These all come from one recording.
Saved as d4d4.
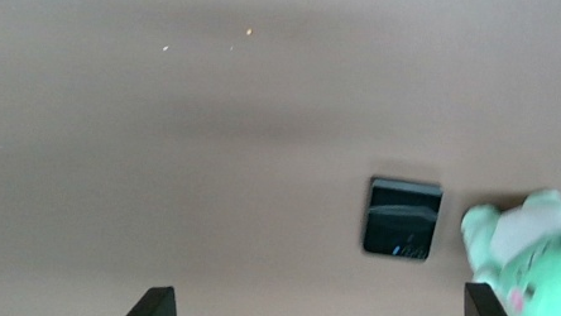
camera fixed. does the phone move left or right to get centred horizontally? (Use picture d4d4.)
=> left
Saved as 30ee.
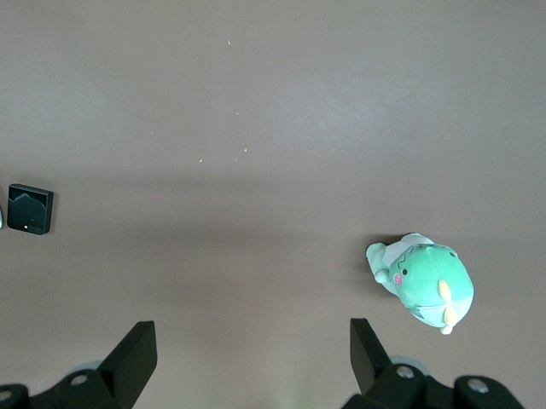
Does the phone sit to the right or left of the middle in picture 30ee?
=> left
